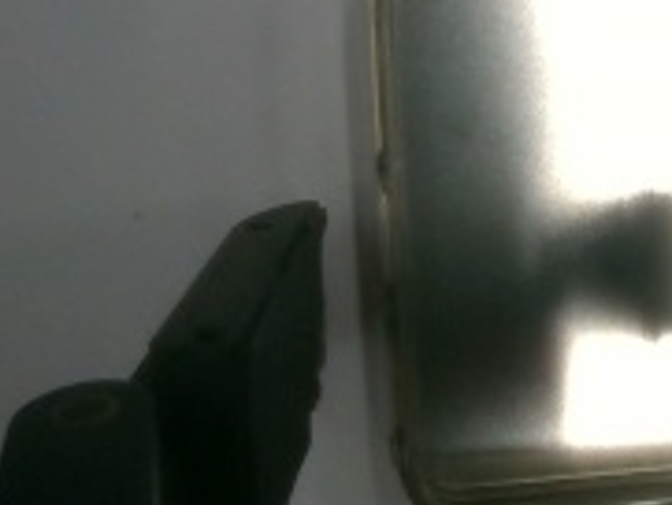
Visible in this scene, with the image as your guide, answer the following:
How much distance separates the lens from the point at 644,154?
0.113 m

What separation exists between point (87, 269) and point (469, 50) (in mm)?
62

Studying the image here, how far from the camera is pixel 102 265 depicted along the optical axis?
4.69 inches

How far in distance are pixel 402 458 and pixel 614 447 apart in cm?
3.3

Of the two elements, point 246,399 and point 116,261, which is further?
point 116,261

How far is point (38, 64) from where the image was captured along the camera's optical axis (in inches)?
4.51

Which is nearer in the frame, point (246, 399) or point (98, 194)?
point (246, 399)

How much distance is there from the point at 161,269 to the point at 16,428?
0.055m

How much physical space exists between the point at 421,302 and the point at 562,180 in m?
0.027

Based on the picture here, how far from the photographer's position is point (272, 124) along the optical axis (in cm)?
11.5

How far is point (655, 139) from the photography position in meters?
0.112

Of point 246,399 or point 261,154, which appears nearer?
point 246,399

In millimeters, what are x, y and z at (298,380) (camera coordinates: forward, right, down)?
(85, -3, 13)

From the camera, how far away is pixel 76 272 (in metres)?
0.119

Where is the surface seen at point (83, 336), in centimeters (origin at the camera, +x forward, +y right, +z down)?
(12.1, -3.5, 1.2)

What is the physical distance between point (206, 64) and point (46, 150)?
0.082ft

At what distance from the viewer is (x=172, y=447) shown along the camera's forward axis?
2.70 inches

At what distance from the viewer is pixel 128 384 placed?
0.069 meters

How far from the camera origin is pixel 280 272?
80 millimetres

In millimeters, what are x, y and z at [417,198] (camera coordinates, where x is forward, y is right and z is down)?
(115, 12, -8)
